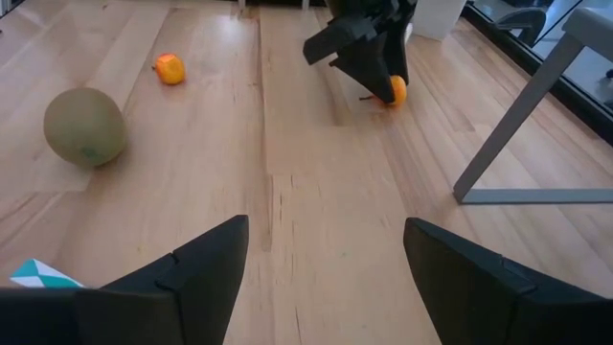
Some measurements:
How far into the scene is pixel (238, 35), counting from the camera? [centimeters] It's about 43.9 cm away.
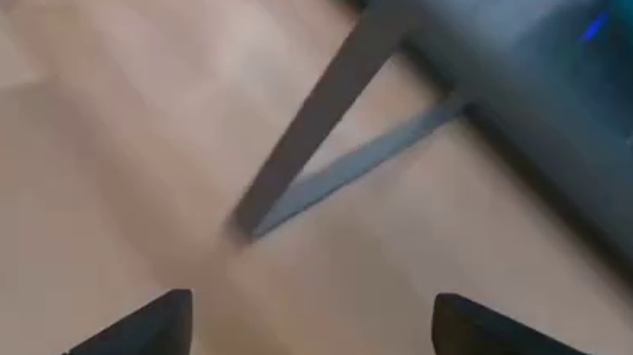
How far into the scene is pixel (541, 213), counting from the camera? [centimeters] It's about 36.4 cm away.
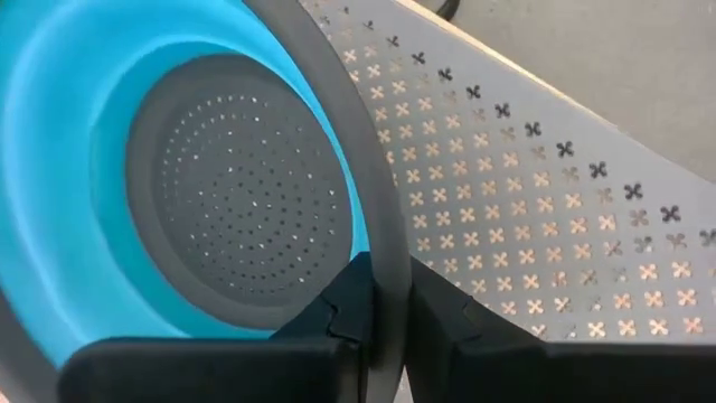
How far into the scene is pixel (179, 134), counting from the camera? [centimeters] It's about 16.1 cm away.
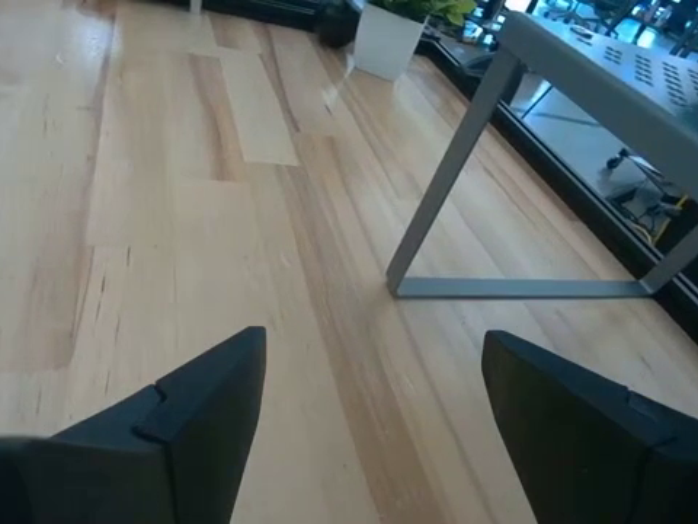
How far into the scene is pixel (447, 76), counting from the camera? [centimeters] It's about 60.8 cm away.
